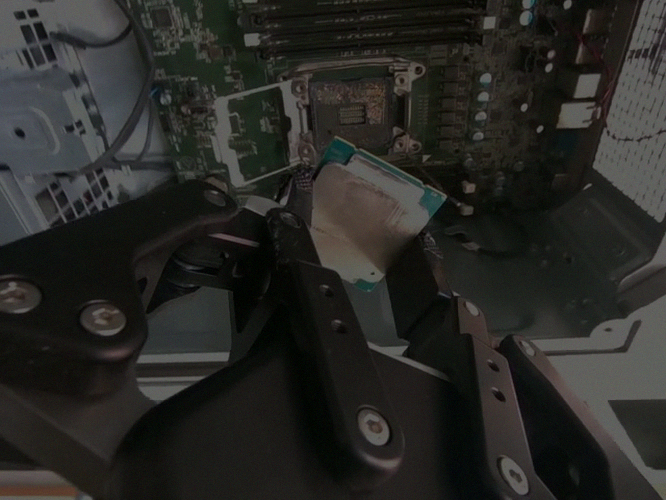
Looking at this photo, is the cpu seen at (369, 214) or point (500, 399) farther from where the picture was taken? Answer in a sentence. The cpu seen at (369, 214) is further.
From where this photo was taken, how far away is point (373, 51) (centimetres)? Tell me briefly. Approximately 27.6 centimetres.
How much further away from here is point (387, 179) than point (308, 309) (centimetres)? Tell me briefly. 6.0 centimetres behind.
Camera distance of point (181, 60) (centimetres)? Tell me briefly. Around 28.3 centimetres.
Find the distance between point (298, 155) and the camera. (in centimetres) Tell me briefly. Maybe 31.3 centimetres.
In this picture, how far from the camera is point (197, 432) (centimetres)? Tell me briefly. Roughly 5.6 centimetres from the viewpoint.
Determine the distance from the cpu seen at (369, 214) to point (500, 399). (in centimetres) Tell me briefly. About 7.7 centimetres apart.
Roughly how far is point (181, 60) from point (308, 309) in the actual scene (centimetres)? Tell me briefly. Straight line: 26.7 centimetres.
